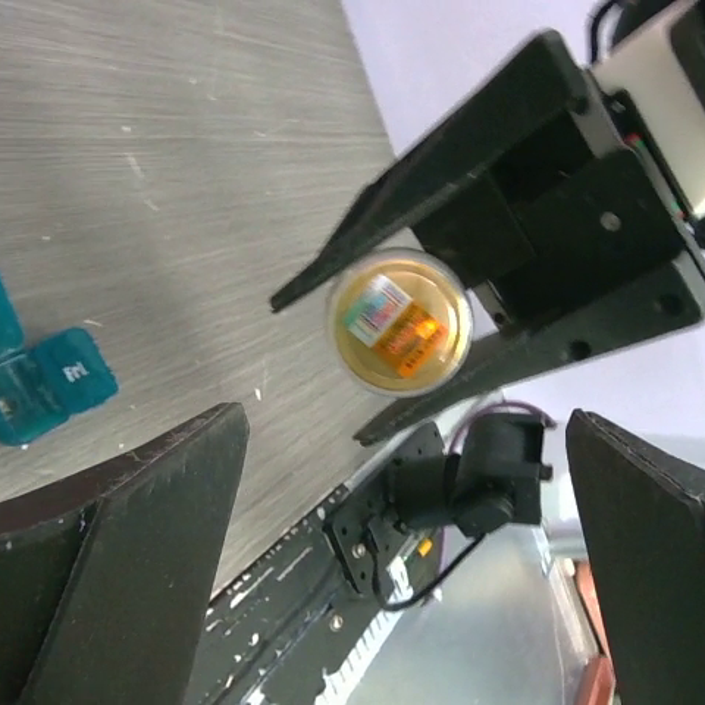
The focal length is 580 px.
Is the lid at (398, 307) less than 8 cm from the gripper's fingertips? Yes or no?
Yes.

